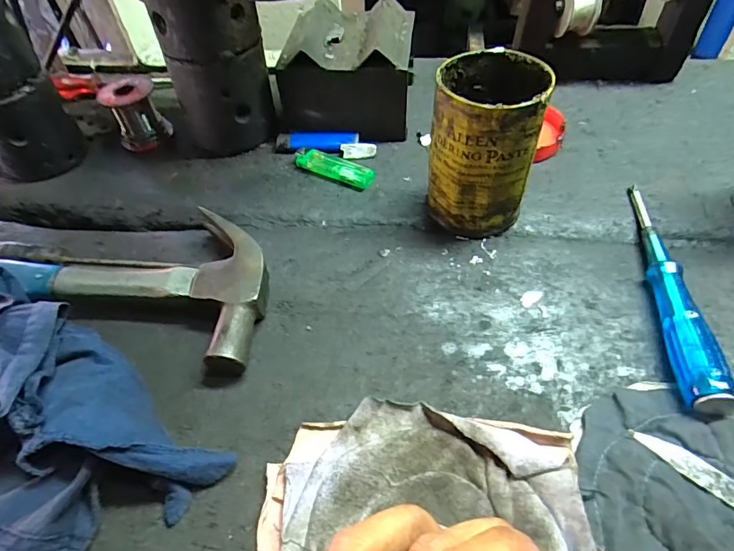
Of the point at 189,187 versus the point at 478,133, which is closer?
the point at 478,133

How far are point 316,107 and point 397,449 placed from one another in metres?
0.320

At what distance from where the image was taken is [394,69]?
1.339ft

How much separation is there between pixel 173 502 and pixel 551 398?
8.96 inches

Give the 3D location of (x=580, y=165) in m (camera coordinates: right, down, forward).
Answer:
(0.192, -0.099, 0.427)

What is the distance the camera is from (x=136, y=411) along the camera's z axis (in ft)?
0.914

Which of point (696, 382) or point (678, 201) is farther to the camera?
point (678, 201)

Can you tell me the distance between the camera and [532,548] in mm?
157

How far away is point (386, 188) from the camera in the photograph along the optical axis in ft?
1.368

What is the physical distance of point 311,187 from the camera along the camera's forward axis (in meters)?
0.422

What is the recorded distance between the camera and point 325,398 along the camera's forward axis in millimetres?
297

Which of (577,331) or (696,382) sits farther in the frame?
(577,331)

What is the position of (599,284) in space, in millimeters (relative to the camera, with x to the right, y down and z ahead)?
(167, 6, 340)

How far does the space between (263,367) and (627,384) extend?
232mm

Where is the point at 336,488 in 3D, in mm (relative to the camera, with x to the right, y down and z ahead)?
(-17, 114, 249)

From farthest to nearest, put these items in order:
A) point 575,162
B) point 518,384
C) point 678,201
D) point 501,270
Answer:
point 575,162 > point 678,201 > point 501,270 > point 518,384

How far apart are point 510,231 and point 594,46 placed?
0.860 feet

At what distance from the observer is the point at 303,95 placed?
436 mm

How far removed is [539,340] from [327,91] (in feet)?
0.936

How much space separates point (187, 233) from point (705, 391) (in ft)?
1.268

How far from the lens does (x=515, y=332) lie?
31.8 centimetres

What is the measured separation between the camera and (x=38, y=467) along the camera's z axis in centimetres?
23.8

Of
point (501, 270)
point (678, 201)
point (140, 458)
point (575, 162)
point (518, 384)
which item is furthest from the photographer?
point (575, 162)
